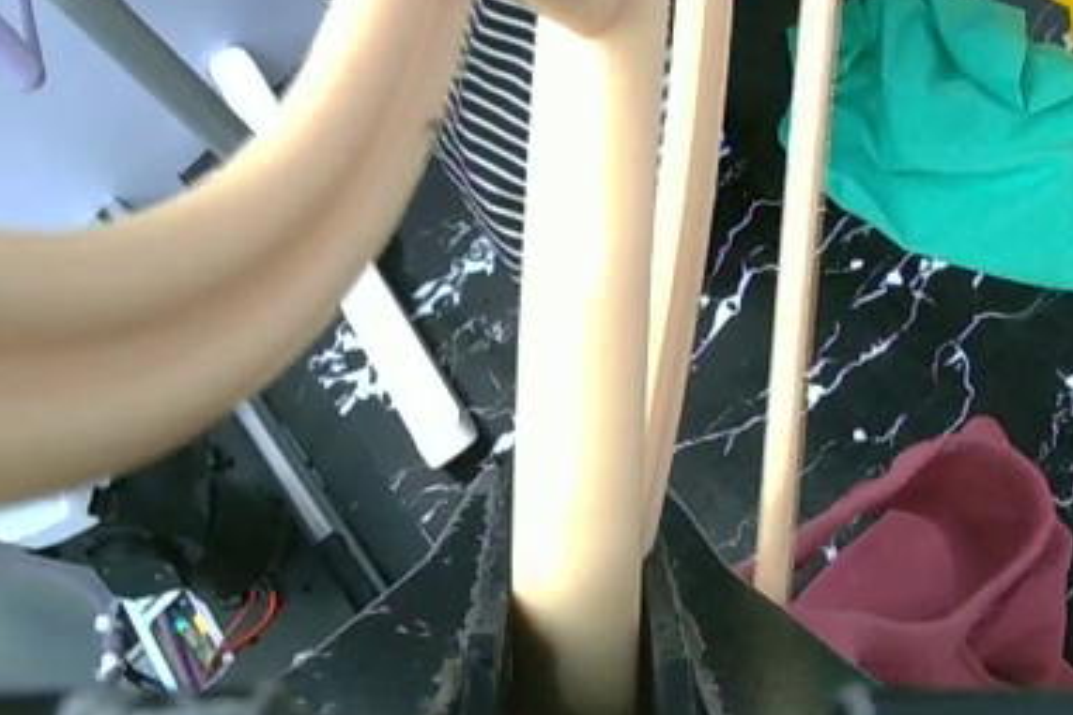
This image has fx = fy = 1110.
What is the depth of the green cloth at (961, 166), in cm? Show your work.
Actual size ~ 12.7 cm
Opposite edges: (925, 252), (1024, 18)
Apparent size = sqrt((1024 - 925)**2 + (252 - 18)**2) = 254 px
Depth = focal length * actual size / apparent size = 1110 * 12.7 / 254 = 55.5 cm
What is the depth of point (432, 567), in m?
0.108
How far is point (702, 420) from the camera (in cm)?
55.0
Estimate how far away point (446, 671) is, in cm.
8.2
